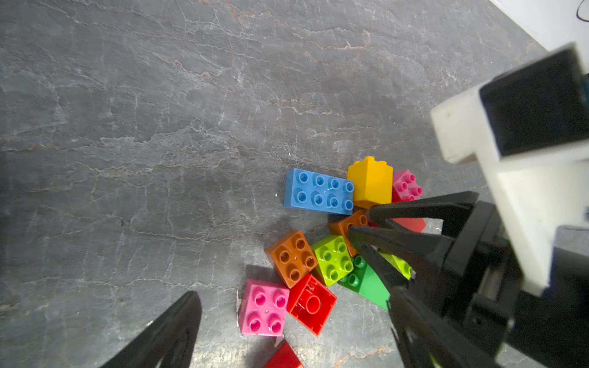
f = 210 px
Would the gripper still be short of the pink brick located at (262, 313) after advancing 6.1 centimeters in the direction it points? no
Where do I need to move, side to side and up and down, to be pointing at the pink brick located at (262, 313), in centimeters? Count right and up as positive. [-2.2, -6.0]
